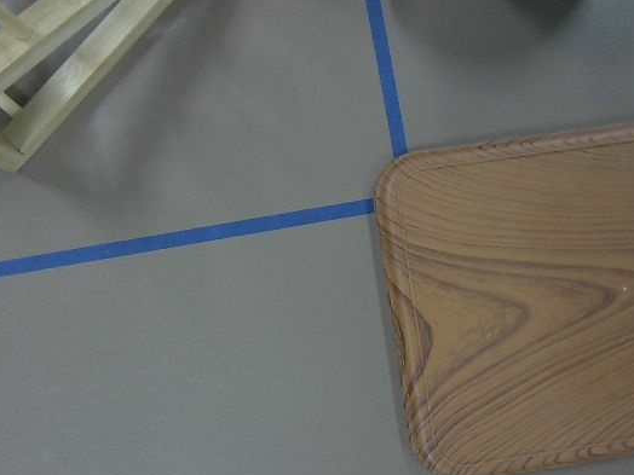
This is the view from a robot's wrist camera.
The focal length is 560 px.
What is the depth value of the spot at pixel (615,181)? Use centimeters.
36.0 cm

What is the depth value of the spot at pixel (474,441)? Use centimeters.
35.4 cm

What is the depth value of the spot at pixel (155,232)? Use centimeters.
36.9 cm

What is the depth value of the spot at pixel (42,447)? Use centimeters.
36.1 cm

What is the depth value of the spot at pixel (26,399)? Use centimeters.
36.2 cm

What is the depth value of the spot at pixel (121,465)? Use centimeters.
36.1 cm

